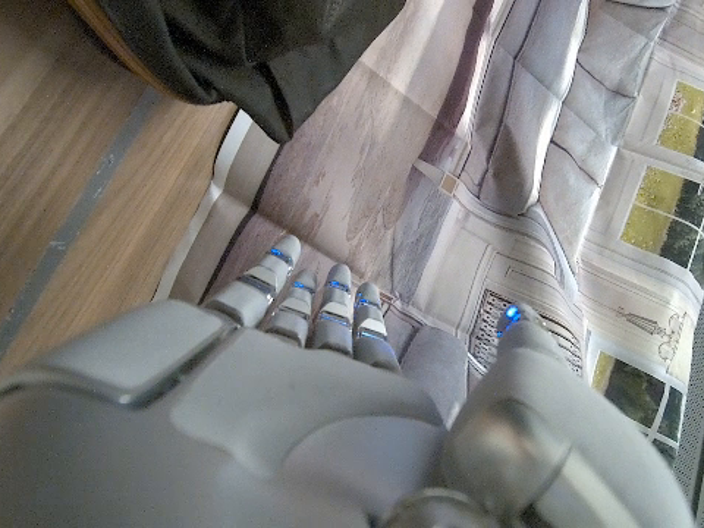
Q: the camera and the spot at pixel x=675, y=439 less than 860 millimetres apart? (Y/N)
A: Y
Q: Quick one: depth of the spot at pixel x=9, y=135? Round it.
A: roughly 18 centimetres
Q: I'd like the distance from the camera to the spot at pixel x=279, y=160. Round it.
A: roughly 41 centimetres
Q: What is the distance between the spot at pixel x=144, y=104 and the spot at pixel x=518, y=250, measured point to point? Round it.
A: roughly 48 centimetres
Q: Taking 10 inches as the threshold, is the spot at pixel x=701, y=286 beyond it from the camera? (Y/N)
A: Y
